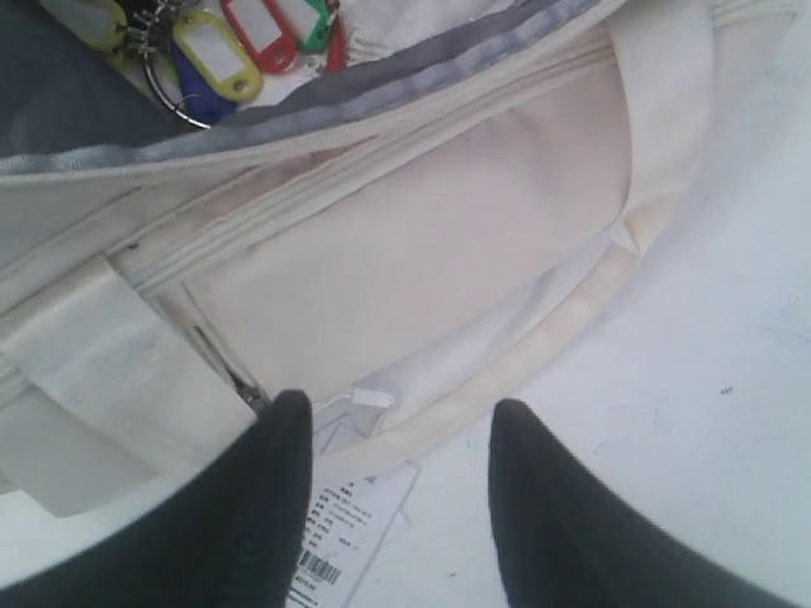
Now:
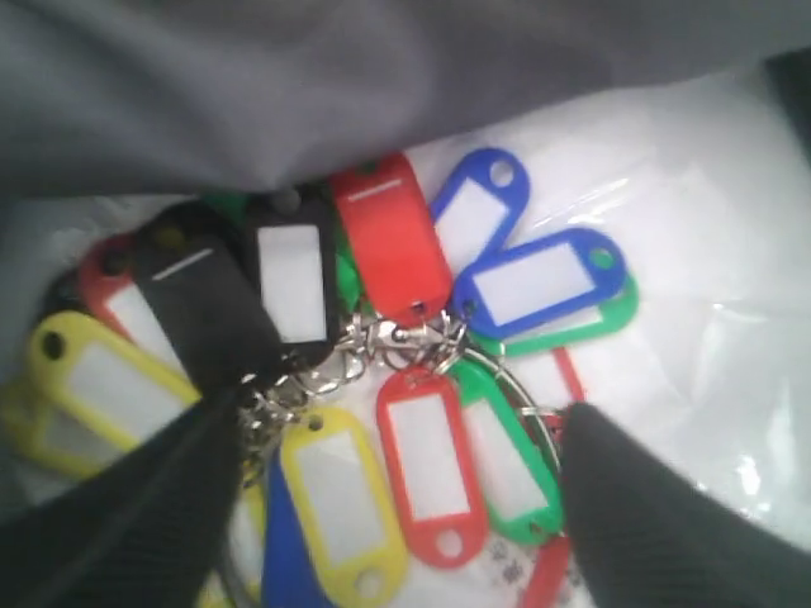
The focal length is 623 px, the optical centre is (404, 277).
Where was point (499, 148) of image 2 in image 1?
out of view
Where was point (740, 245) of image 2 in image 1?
out of view
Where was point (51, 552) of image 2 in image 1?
on the gripper
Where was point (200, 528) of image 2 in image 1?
on the gripper
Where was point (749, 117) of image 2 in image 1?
out of view
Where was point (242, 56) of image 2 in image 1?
out of view
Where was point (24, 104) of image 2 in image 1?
out of view
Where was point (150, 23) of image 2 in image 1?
out of view
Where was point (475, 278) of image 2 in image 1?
out of view
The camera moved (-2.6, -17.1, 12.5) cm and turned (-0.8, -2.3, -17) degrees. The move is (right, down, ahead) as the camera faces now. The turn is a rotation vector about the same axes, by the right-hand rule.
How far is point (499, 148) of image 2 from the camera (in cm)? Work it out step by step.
In image 1: out of view, so can't triangulate
Estimated depth ≈ 16.5 cm
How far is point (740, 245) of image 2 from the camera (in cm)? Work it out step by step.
In image 1: out of view, so can't triangulate
Estimated depth ≈ 16.4 cm
